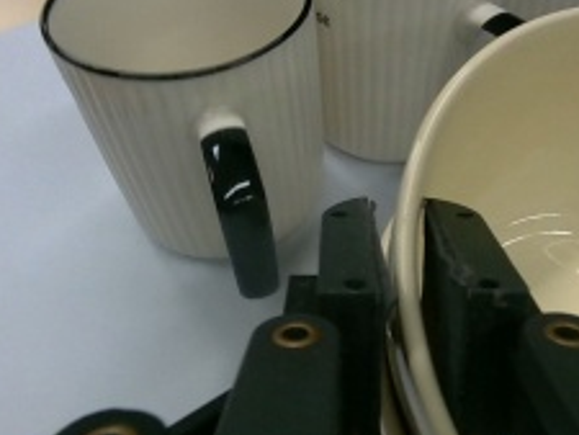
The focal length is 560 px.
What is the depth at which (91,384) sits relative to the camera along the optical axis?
0.209 meters

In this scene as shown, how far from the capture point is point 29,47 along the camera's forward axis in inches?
13.82

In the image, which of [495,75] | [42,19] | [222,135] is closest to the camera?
[495,75]

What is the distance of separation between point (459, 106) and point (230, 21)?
0.157m

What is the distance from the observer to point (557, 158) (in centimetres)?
13.1

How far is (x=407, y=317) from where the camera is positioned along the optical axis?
7.3 cm

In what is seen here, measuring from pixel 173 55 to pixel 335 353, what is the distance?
198 millimetres

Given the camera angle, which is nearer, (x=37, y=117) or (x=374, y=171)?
(x=374, y=171)

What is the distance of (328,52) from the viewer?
8.64 inches

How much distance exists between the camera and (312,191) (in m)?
0.228

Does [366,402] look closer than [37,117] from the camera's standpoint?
Yes

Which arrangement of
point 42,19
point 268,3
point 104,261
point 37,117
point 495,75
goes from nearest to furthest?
point 495,75, point 42,19, point 268,3, point 104,261, point 37,117

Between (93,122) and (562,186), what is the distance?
0.469ft

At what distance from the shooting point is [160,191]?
19.9cm

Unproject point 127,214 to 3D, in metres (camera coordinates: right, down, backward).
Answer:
(-0.071, -0.001, -0.258)

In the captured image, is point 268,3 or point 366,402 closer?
point 366,402

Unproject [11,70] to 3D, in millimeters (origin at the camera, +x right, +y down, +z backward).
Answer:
(-159, -85, -337)

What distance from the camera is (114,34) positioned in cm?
21.5

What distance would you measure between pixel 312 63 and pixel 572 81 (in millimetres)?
96

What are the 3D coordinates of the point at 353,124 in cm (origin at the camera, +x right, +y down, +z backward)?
(2.9, -4.1, -24.3)

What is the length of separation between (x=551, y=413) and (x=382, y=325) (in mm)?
23

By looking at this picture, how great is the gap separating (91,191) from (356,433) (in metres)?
0.221

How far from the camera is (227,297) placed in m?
0.225
